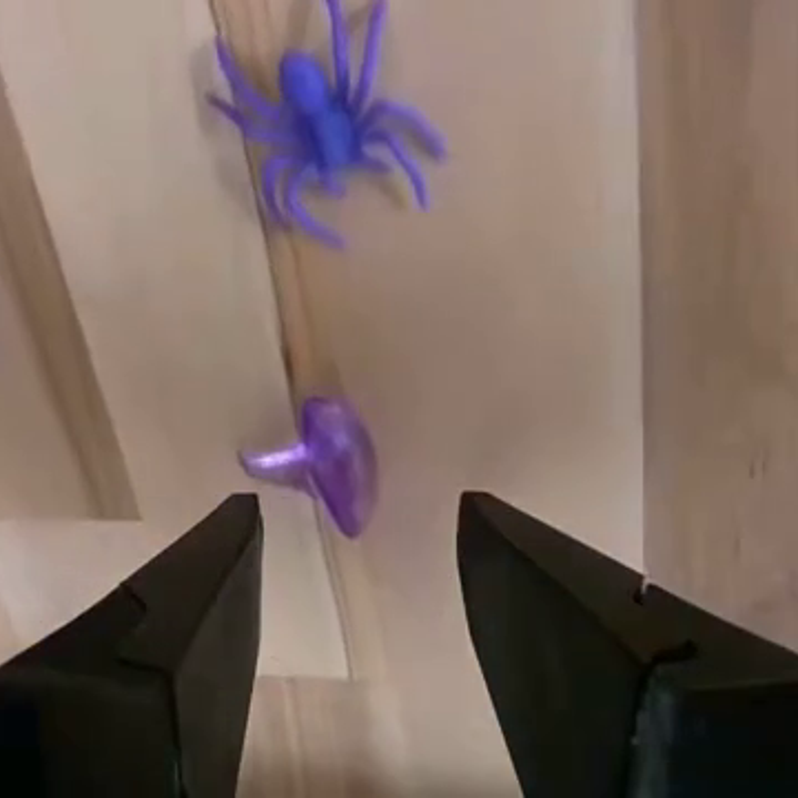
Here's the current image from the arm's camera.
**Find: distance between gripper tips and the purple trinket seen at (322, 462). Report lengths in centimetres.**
about 1.5 centimetres

